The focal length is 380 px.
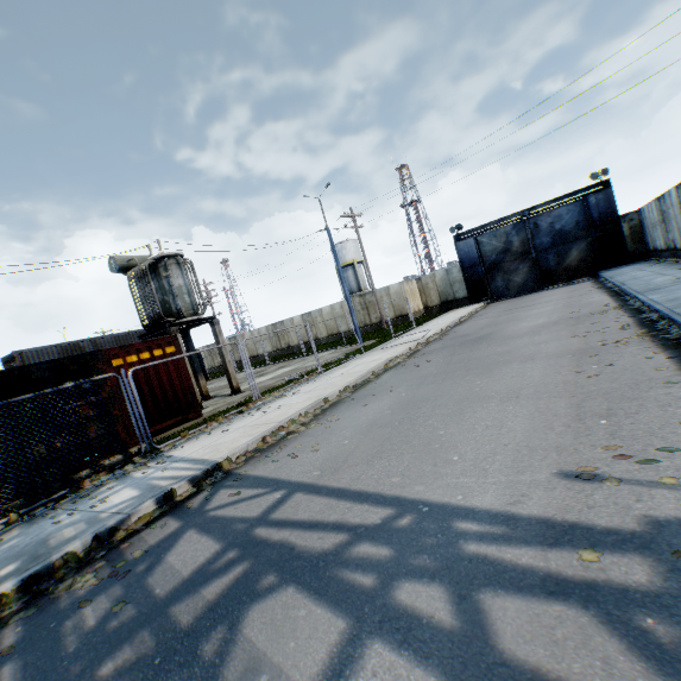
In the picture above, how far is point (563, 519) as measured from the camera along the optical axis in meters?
3.09

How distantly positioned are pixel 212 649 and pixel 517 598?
2.21 metres

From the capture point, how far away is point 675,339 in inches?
279

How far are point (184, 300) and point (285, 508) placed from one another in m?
13.0

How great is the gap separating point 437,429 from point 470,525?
2.63 m

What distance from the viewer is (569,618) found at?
2233 millimetres

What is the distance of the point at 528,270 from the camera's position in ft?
100

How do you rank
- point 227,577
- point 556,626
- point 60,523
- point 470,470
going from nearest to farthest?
point 556,626
point 227,577
point 470,470
point 60,523

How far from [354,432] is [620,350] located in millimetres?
5358

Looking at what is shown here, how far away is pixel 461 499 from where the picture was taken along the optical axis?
3804mm

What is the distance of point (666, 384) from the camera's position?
520cm

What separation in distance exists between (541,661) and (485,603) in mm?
482

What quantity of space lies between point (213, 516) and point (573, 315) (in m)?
12.9

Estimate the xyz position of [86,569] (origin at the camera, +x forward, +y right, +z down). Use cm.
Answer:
(458, -315, 284)

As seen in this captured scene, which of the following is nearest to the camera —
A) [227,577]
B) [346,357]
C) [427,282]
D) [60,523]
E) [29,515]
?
[227,577]

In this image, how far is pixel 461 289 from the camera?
33.3 metres

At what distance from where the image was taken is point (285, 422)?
344 inches

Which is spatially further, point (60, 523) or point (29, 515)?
point (29, 515)

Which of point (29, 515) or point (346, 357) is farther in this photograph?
point (346, 357)

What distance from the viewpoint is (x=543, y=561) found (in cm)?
272

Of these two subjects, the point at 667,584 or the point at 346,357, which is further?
the point at 346,357

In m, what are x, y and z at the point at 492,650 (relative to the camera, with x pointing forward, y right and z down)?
(2.17, 0.87, 1.79)

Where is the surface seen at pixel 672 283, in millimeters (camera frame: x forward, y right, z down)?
(12472, 10647, -1809)
